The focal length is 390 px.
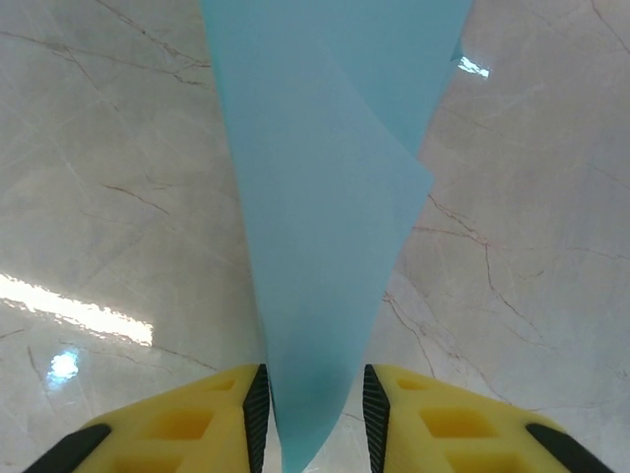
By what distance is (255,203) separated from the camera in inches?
4.44

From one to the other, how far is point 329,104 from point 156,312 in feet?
0.257

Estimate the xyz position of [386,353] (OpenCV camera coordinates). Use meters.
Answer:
(0.025, 0.037, 0.125)

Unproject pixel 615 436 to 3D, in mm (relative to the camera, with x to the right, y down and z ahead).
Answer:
(116, 75, 146)

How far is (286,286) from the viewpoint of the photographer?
11.7cm

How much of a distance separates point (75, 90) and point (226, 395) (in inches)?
3.43

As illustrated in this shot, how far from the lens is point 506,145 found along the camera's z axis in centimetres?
12.5

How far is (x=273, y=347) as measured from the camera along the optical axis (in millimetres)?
118

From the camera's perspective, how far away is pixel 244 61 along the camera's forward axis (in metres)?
0.107

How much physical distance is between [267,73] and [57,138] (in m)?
0.059

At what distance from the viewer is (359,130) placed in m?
0.115

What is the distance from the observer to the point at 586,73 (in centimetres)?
12.7

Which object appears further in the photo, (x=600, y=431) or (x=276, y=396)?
(x=600, y=431)

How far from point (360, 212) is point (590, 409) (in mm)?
117

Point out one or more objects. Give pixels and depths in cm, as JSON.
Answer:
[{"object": "paper plane", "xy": [315, 197], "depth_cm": 11.5}]

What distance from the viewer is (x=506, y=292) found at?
0.131 m

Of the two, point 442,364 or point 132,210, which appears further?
point 442,364
